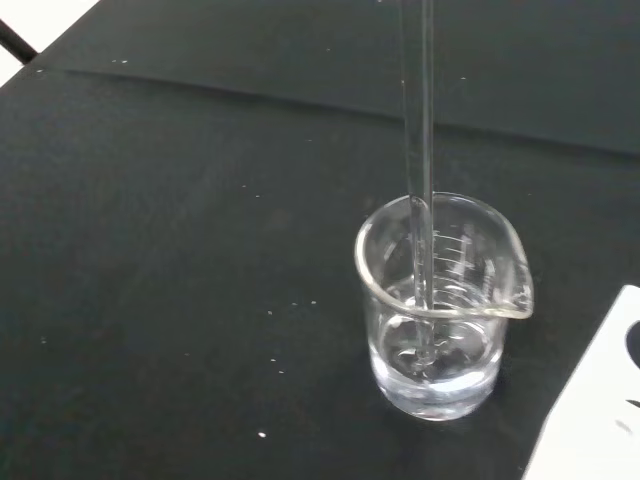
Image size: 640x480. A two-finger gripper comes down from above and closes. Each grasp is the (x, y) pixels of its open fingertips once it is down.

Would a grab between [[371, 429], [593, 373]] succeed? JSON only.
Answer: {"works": false, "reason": "misses"}

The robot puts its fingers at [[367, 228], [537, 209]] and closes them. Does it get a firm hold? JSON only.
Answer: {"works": false, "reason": "slips"}

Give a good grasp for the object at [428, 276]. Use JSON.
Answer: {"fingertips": [[337, 280], [541, 293]]}

